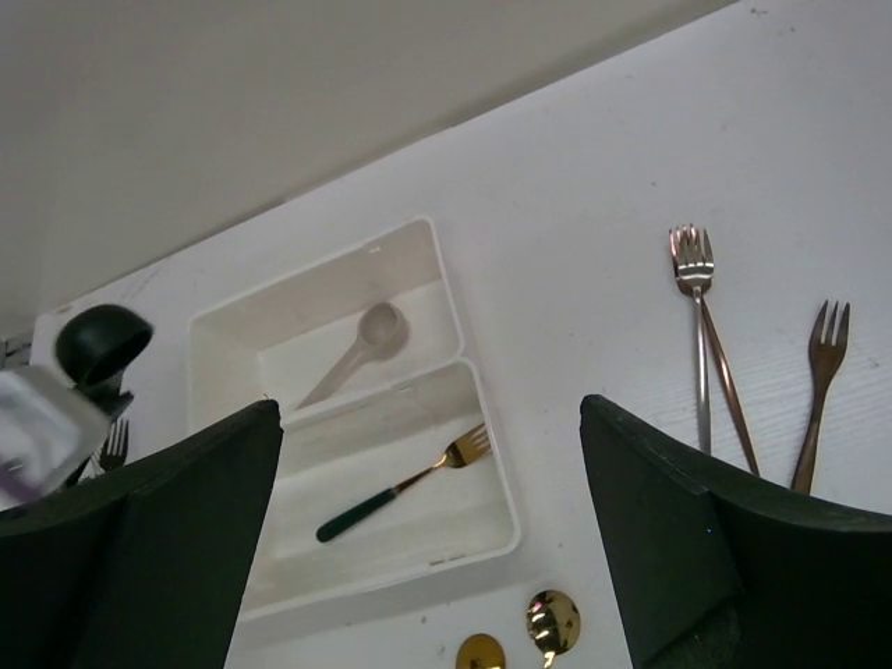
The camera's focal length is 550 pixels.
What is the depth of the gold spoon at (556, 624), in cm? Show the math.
Real size ≈ 4.1 cm
Edges: (531, 636), (579, 614)
Size in the image = sqrt((579 - 531)^2 + (636 - 614)^2) = 53 px
Distance = focal length * real size / size in the image = 550 * 4.1 / 53 = 42.5 cm
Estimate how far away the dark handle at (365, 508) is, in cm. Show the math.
Real size ≈ 8.3 cm
Edges: (316, 538), (394, 491)
Size in the image = sqrt((394 - 316)^2 + (538 - 491)^2) = 91 px
Distance = focal length * real size / size in the image = 550 * 8.3 / 91 = 50.2 cm
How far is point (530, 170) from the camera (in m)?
0.57
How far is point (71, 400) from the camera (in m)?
0.21
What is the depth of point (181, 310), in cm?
67.9
